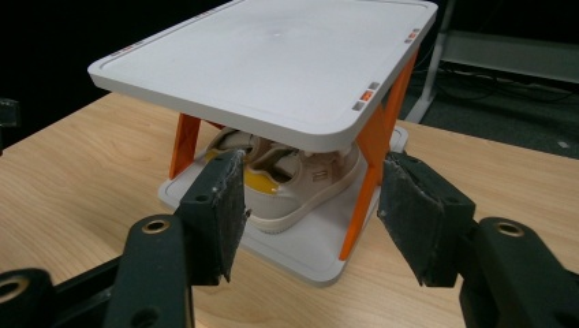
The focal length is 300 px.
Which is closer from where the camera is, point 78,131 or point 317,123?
point 317,123

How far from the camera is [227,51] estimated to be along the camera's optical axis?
26.5 centimetres

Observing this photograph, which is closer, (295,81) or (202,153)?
(295,81)

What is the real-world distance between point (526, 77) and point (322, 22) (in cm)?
185.2

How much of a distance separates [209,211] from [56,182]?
0.454 m

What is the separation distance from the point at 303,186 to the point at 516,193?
0.244 metres

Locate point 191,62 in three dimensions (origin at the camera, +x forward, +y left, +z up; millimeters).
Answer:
(252, 83, 86)

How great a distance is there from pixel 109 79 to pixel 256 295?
0.219 meters

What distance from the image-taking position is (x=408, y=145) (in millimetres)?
405

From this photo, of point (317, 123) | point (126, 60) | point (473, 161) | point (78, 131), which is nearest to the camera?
point (317, 123)

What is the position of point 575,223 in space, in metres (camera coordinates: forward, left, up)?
(0.295, -0.286, -0.060)

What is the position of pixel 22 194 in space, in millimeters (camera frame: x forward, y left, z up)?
(396, 358, -42)

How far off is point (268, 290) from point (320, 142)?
17.4 centimetres

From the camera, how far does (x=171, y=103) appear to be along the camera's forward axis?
0.671 feet

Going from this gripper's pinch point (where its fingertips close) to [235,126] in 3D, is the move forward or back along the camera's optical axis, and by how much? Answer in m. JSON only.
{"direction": "forward", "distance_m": 0.071}

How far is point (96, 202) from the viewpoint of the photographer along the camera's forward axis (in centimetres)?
37.2

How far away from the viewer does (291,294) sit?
0.873 ft

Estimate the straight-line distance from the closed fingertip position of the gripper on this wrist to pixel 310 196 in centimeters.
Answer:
19.0

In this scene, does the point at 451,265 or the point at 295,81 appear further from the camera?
the point at 295,81

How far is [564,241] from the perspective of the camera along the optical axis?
282 millimetres

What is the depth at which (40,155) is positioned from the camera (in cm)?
46.1

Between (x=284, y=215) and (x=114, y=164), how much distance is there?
0.289 meters

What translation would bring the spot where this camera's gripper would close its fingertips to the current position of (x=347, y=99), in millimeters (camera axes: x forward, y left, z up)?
(74, -28, 47)

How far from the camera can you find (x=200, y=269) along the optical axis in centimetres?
7.6

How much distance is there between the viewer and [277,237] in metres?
0.301

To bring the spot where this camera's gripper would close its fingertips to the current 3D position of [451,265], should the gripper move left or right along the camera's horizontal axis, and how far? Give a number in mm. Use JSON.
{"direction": "right", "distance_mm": 32}

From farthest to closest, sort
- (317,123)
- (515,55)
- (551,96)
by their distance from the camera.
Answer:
(551,96) → (515,55) → (317,123)
